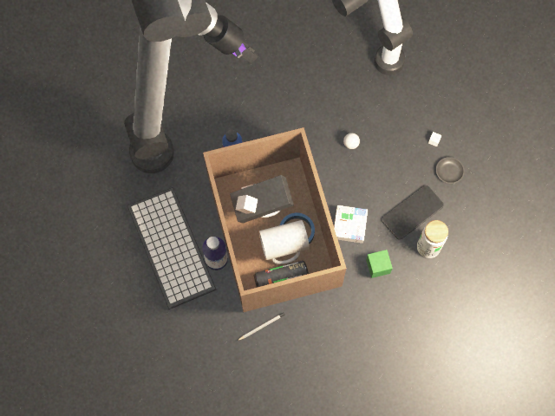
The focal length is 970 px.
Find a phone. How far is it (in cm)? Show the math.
Position in the image: (412, 212)
Edges: (389, 229), (435, 194)
Size in the image = √((435 − 389)² + (229 − 194)²) = 58 px
Real size ≈ 15.7 cm
Depth = focal length × real size / size in the image = 970 × 15.7 / 58 = 262.6 cm
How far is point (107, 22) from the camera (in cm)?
273.4
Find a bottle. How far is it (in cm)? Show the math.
Position in the image: (215, 253)
Edges: (203, 255), (225, 251)
Size in the image = √((225 − 203)² + (255 − 251)²) = 22 px
Real size ≈ 5.6 cm
Depth = focal length × real size / size in the image = 970 × 5.6 / 22 = 246.9 cm
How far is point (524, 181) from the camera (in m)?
2.574
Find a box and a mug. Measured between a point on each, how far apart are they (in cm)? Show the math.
Box: pixel (266, 198), depth ≈ 242.5 cm
Mug: pixel (284, 241), depth ≈ 241.6 cm
Offset in the image plane ≈ 11.7 cm
Depth offset = 242.5 − 241.6 = 0.9 cm
Straight-line distance = √(offset in the image plane² + depth offset²) = √(11.7² + 0.9²) = 11.7 cm
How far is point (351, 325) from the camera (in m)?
2.448
